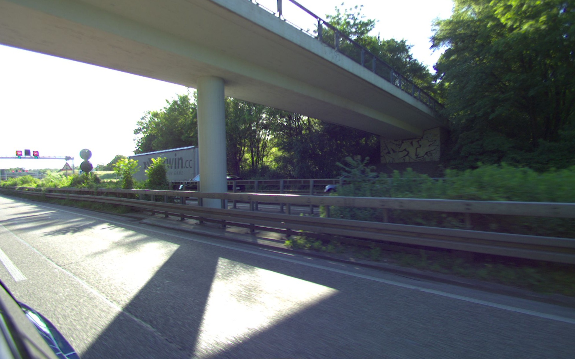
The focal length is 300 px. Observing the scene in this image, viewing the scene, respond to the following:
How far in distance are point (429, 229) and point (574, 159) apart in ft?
59.2

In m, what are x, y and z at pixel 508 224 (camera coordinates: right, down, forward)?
(3.33, 0.66, 4.42)

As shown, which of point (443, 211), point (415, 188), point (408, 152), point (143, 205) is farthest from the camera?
point (408, 152)

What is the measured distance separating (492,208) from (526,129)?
25.1m

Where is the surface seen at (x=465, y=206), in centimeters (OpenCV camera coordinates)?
(278, 42, 455)

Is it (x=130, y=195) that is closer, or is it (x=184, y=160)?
(x=130, y=195)

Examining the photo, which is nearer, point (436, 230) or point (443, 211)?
point (436, 230)

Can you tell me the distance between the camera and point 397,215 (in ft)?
20.2

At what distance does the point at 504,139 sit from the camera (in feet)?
61.9

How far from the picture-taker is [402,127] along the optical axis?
22970 millimetres

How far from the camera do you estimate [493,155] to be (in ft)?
63.7

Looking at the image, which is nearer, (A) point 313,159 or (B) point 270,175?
(A) point 313,159

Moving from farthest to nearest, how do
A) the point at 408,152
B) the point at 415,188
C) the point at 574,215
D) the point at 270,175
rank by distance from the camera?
the point at 270,175 > the point at 408,152 > the point at 415,188 > the point at 574,215

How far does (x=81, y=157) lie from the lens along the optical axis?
19.3 metres

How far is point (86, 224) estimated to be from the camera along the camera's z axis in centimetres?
1116

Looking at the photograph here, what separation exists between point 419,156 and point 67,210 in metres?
26.7

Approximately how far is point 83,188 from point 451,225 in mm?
21492

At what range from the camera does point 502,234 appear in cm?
409

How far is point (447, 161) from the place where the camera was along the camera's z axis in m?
24.4

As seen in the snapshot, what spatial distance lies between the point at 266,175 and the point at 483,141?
19032mm

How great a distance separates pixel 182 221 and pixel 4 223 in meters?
7.57

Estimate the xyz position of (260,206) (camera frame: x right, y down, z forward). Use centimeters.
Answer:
(-103, 123, 1335)

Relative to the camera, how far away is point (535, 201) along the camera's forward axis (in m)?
4.69
